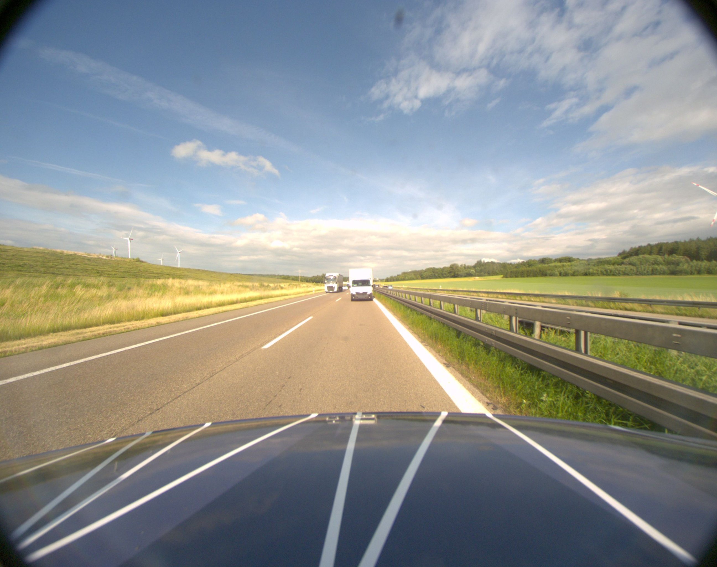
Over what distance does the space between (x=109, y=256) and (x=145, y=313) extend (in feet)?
291

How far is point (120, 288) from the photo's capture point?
27226mm

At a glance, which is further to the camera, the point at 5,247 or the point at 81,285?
the point at 5,247

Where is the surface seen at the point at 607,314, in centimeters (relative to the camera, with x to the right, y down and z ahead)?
(1368, 152, 1390)

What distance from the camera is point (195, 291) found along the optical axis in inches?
1344

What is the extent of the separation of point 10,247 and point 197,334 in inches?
3057

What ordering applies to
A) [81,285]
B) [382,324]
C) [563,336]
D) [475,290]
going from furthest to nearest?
[475,290], [81,285], [382,324], [563,336]

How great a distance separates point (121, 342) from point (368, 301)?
17996 millimetres

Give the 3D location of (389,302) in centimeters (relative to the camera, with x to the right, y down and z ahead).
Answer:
(208, 114, 1779)

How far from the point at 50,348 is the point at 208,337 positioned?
4479mm

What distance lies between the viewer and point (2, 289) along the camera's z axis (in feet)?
60.5

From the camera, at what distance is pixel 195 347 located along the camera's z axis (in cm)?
723

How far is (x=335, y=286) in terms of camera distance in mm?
49649

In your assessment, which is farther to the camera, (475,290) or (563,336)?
(475,290)

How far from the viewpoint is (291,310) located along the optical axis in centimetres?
1690

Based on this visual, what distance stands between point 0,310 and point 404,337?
822 inches

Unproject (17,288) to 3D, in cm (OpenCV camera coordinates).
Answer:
(-2677, 15, 1969)

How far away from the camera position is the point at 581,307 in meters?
18.1

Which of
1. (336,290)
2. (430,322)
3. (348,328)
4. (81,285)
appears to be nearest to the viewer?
(430,322)

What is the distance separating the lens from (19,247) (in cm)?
5343

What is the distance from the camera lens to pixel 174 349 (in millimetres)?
7047

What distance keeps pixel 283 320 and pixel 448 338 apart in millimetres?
8580

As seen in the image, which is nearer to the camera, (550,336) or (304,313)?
(550,336)
